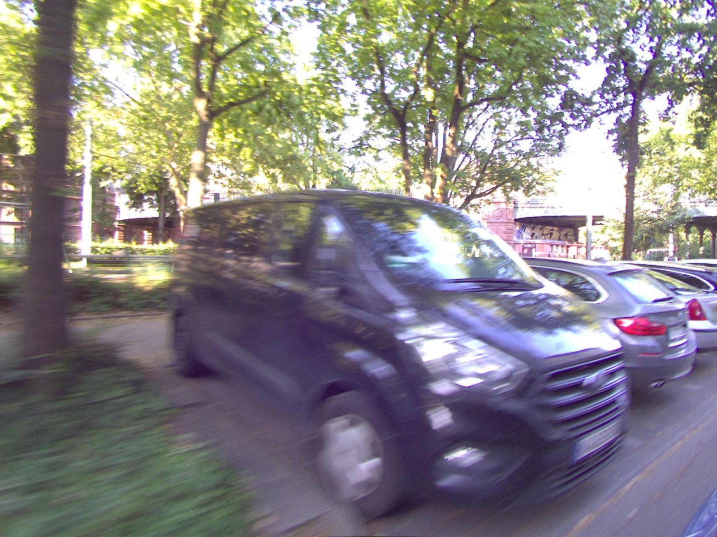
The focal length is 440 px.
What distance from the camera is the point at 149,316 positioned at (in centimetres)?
860

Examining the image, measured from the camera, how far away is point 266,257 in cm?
354

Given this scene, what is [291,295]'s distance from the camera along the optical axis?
3.14m

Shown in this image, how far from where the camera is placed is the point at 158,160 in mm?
33448

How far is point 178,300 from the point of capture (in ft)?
16.9

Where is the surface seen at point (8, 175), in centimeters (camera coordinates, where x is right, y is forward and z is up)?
(-2466, 3237, 633)

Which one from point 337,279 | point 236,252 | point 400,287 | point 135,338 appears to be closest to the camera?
point 400,287

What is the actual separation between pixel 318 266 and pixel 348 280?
0.22 metres

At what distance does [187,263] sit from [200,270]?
18.1 inches

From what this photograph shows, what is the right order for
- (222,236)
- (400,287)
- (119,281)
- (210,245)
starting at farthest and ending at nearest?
(119,281) > (210,245) > (222,236) > (400,287)

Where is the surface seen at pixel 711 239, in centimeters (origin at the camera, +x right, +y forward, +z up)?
(3971, 4843, 318)

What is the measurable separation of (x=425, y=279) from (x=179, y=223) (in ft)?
13.3

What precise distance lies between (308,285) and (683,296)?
454 centimetres

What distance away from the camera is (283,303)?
10.4 ft

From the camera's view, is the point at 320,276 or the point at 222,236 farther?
the point at 222,236

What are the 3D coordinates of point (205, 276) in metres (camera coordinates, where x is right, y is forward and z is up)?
(-1.52, 4.49, -0.08)

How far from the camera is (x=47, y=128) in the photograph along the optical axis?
356 cm

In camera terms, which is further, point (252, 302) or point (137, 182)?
point (137, 182)

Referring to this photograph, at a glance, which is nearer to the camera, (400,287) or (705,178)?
(400,287)

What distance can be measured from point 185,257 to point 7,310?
4.84m

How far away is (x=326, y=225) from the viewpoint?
4042 mm

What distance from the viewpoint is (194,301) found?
4.77 m

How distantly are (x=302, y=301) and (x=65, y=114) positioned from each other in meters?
2.55
